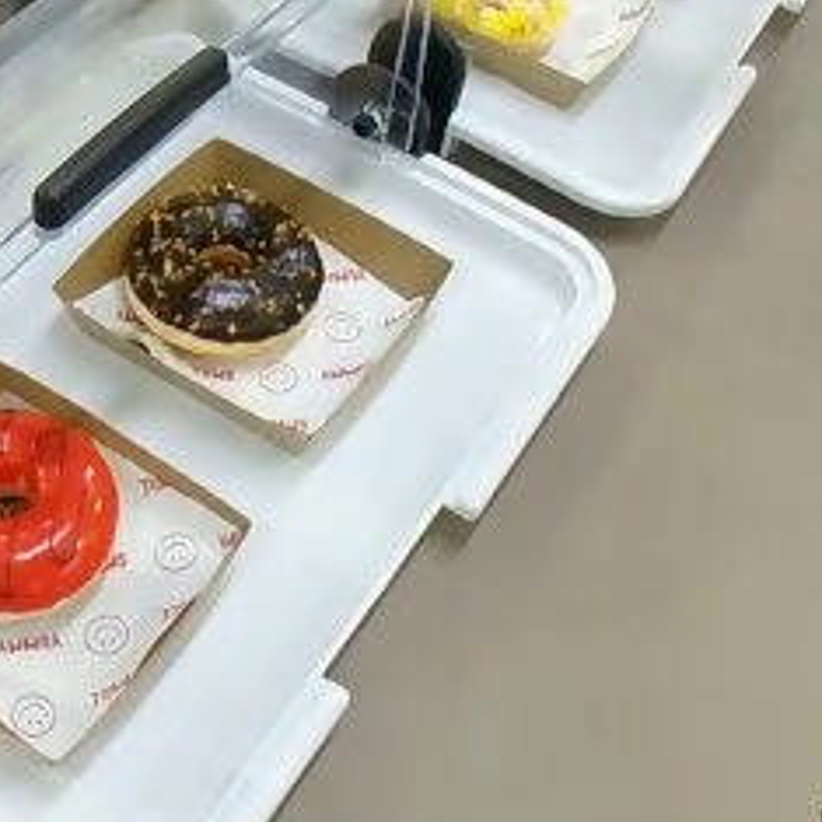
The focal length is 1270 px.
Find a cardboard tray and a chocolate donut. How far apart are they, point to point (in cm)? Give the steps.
Cardboard tray: at (404, 264), depth: about 60.7 cm
Chocolate donut: at (225, 274), depth: about 57.5 cm
Gap across the image: about 8.4 cm
Depth gap = 60.7 - 57.5 = 3.2 cm
Distance = sqrt(gap across the image^2 + depth gap^2) = sqrt(8.4^2 + 3.2^2) = 9.0 cm
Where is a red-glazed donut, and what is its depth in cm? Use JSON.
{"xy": [5, 501], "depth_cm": 49.8}
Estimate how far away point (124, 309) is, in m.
0.57
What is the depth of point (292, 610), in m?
0.52
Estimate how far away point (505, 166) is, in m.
0.68
